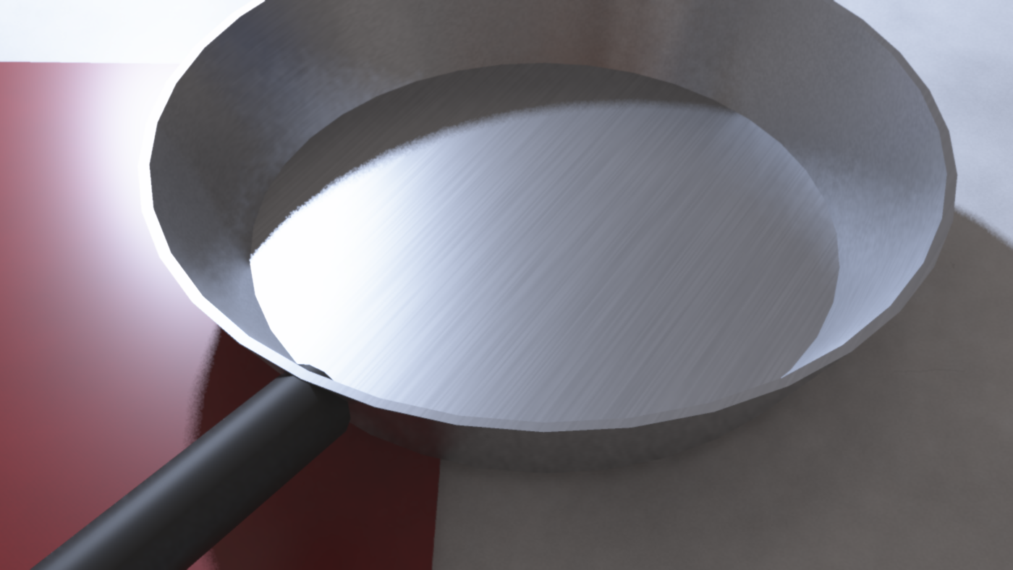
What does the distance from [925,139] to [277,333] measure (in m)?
0.202

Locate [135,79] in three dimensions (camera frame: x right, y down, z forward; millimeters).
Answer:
(-136, -76, 522)

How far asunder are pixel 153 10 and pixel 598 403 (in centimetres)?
27.0

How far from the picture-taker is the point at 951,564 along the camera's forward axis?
367 mm

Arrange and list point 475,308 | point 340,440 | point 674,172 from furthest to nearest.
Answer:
point 674,172
point 475,308
point 340,440

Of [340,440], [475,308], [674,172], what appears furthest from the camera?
[674,172]

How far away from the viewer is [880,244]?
1.385 feet

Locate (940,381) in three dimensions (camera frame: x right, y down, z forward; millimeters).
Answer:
(126, 28, 414)

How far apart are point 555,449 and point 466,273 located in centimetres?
9.6

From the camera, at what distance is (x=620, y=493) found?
38.5cm

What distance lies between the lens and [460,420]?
1.119 feet

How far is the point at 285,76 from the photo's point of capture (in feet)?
1.582

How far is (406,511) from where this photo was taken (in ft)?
1.239

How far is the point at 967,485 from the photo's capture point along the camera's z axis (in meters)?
0.386

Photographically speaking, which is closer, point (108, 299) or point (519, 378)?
point (519, 378)

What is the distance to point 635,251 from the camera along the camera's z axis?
1.463 ft

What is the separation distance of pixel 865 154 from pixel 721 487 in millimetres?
130

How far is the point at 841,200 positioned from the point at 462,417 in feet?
0.571

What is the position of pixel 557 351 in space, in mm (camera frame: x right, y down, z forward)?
(15, 20, 414)

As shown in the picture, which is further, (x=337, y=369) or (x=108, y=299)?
(x=108, y=299)

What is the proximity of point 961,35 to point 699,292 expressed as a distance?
189mm

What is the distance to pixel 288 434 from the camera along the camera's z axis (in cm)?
33.9

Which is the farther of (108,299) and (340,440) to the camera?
(108,299)
